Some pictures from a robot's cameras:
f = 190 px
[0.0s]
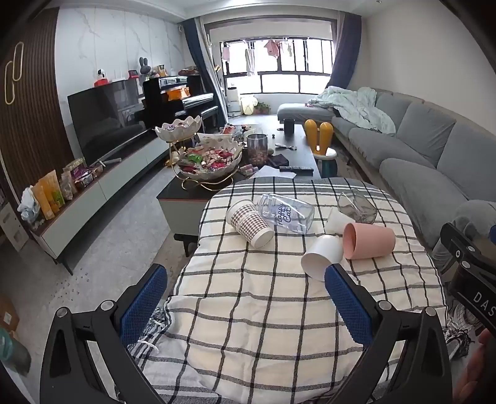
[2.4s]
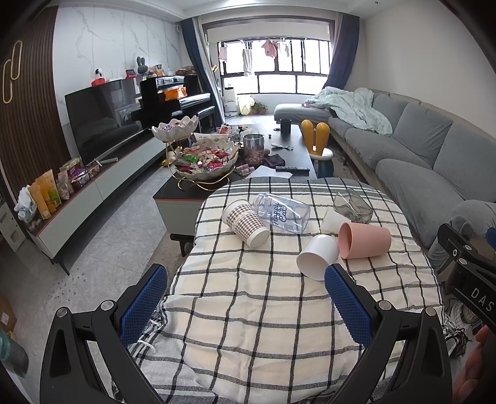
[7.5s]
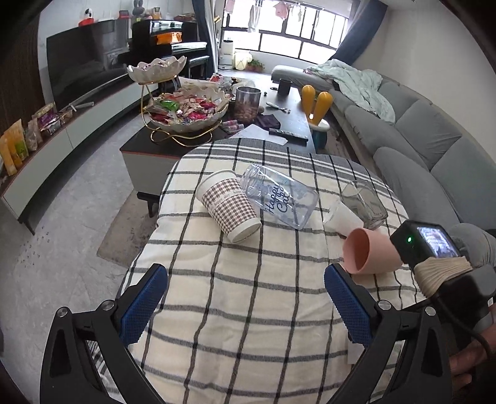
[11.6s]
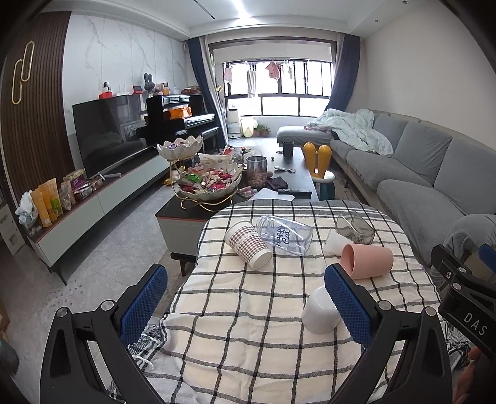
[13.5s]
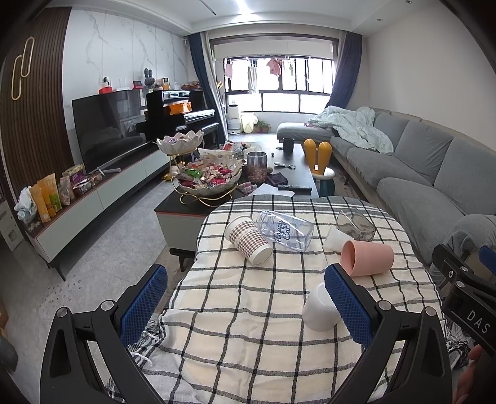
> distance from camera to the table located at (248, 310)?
29.2 cm
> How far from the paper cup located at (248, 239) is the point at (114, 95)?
207.4 cm
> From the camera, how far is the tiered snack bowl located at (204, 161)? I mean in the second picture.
75.4 cm
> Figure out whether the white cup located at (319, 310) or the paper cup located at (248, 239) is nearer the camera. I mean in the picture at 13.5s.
The white cup
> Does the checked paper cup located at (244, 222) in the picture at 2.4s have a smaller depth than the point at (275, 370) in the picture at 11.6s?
No
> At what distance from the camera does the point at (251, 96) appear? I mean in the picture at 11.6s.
387.6 cm
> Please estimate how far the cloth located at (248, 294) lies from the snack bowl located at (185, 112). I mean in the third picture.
57.2 cm
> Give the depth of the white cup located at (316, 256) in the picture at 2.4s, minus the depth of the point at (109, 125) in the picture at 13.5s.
-112.3 cm
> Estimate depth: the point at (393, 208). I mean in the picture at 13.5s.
83.0 cm
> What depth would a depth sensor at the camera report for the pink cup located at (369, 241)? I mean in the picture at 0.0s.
29.9 cm
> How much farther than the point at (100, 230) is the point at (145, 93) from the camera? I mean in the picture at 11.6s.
54.9 cm
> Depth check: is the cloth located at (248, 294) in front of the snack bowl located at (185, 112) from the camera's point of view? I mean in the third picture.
Yes
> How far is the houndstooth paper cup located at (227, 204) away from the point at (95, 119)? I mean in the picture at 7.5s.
157.8 cm
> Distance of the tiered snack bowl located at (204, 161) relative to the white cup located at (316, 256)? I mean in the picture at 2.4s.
61.0 cm
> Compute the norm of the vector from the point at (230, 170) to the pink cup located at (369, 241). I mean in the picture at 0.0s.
55.7 cm
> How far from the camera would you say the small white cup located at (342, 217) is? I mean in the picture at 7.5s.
29.1 cm
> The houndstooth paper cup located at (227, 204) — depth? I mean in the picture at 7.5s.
25.6 cm
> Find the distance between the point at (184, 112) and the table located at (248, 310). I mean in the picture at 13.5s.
247.1 cm
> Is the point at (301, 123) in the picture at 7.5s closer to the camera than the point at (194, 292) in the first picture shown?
No
